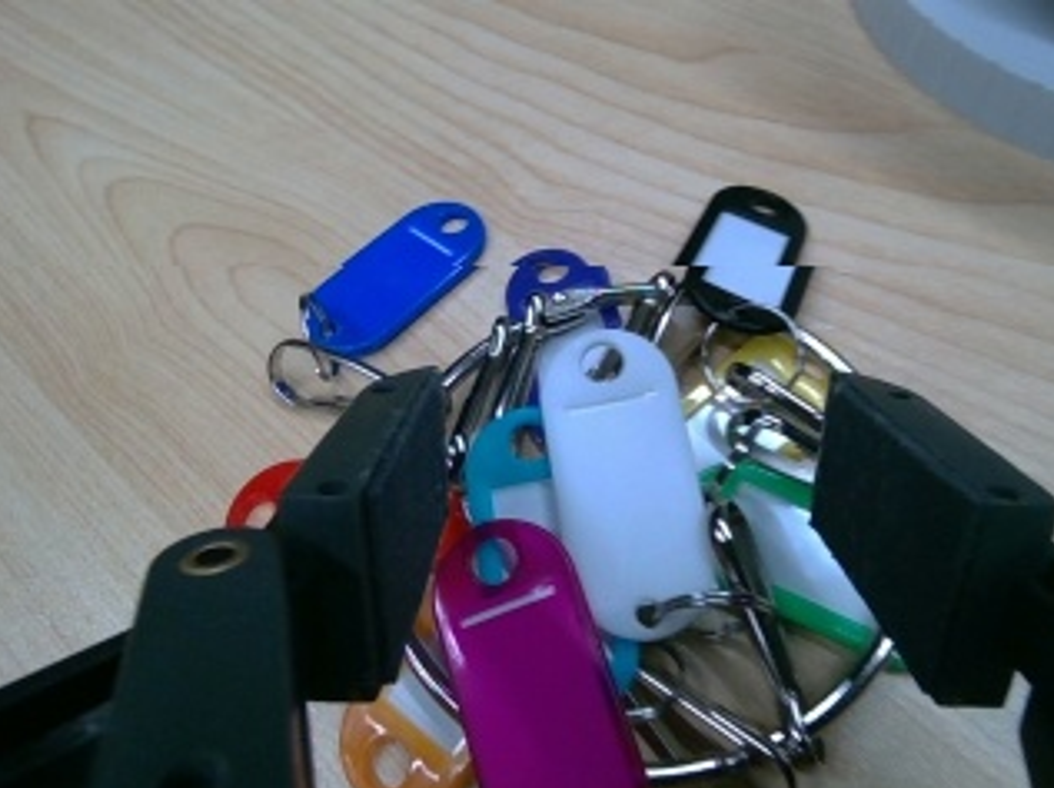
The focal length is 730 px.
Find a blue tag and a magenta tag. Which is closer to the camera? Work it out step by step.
Blue tag: at (417, 261), depth ≈ 15.7 cm
Magenta tag: at (553, 743), depth ≈ 9.2 cm
Depths: 9.2 < 15.7
Answer: magenta tag
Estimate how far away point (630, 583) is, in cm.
10.1
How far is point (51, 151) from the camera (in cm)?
19.6
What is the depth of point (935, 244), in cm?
15.0
